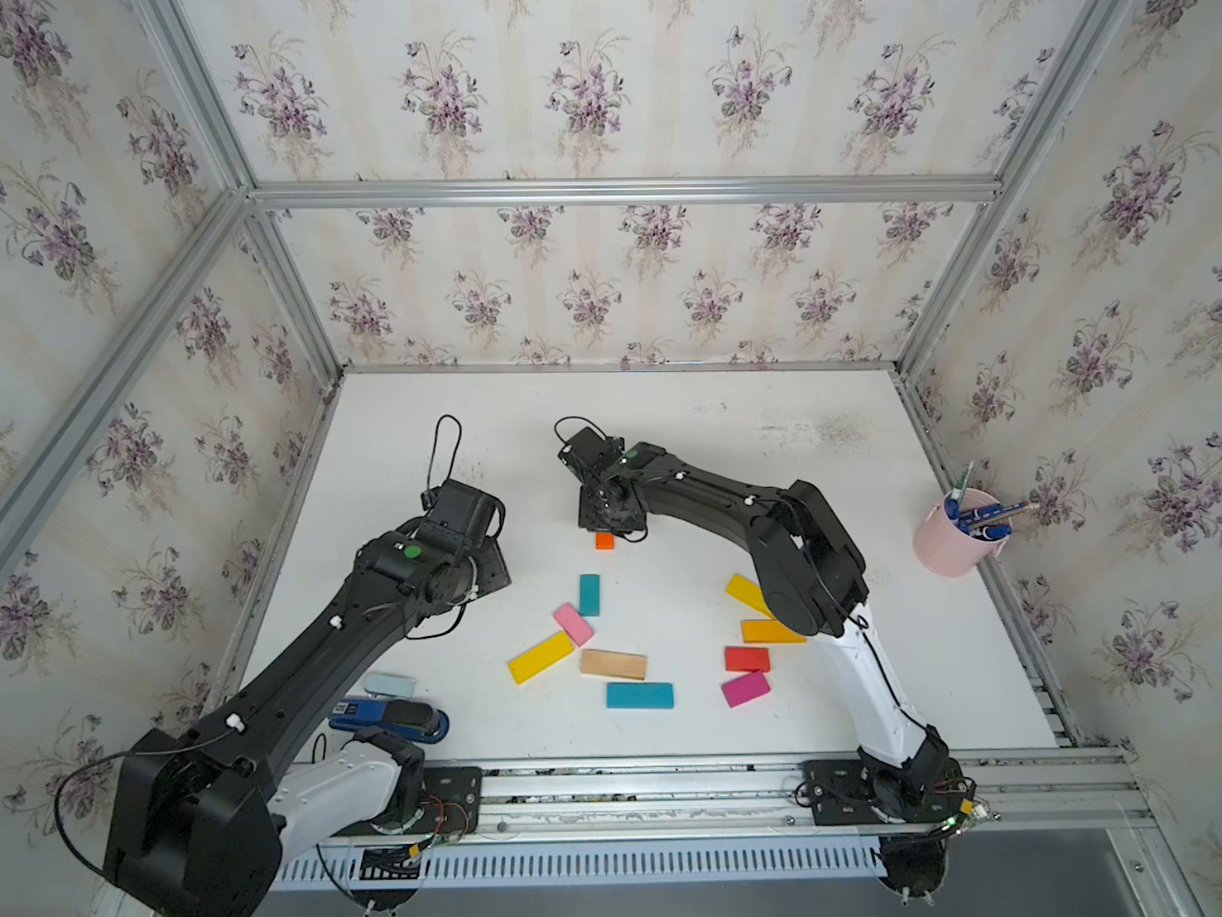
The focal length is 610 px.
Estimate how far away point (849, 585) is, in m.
0.599
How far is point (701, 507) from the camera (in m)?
0.642
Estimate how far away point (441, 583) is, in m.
0.571
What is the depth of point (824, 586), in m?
0.579
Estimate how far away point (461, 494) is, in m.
0.636
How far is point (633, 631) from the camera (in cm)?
88.8
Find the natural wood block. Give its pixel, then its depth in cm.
(603, 663), 85.6 cm
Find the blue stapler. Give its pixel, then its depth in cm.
(430, 724), 79.9 cm
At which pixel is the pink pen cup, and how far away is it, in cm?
(941, 547), 89.3 cm
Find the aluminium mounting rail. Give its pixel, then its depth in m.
(436, 798), 0.737 m
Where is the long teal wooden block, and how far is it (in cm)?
(618, 695), 82.4 cm
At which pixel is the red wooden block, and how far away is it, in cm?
(755, 658), 85.5 cm
